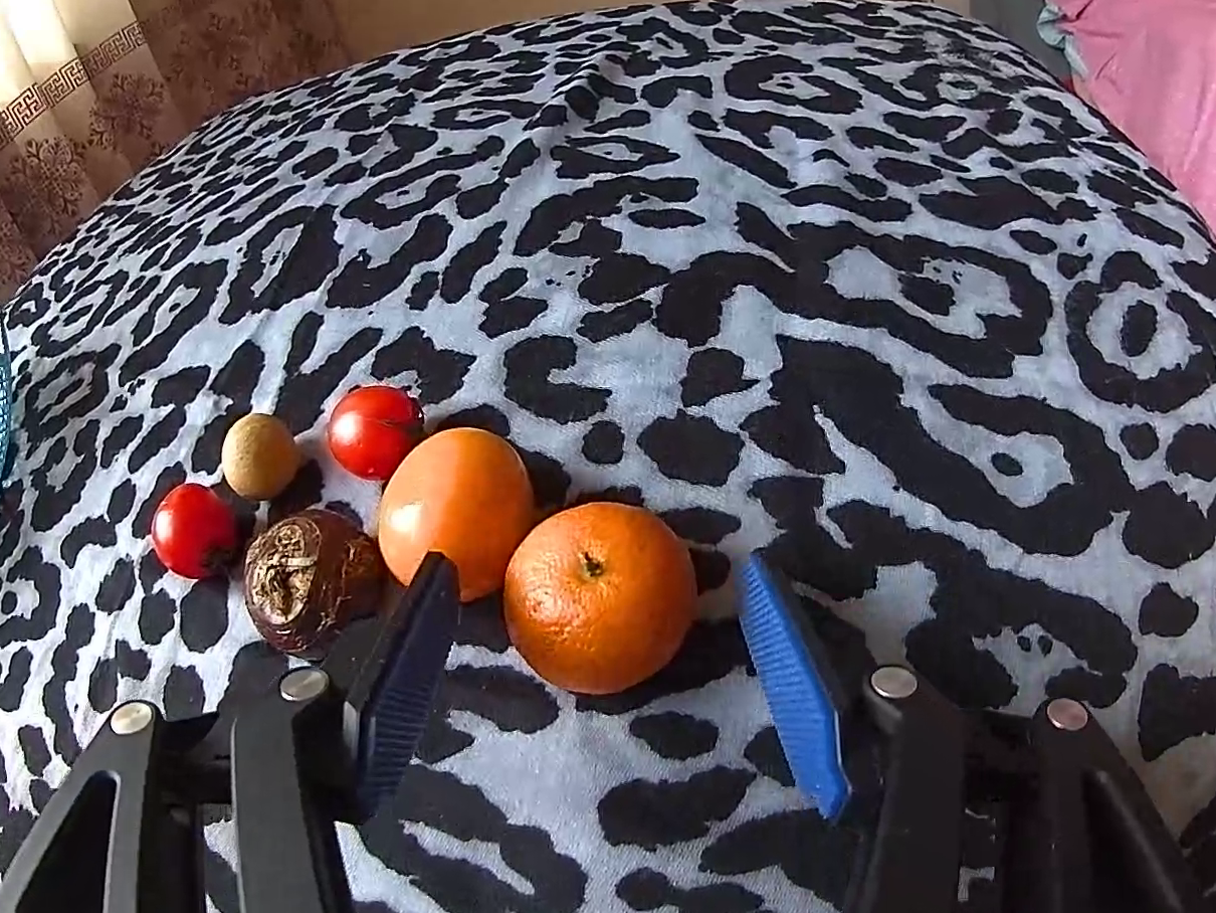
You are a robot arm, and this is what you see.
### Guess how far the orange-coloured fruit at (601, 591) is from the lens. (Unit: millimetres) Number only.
111

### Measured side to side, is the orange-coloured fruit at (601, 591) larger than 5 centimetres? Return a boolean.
false

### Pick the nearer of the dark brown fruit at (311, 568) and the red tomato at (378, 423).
dark brown fruit

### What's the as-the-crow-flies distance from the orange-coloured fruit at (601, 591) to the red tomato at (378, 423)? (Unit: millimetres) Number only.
85

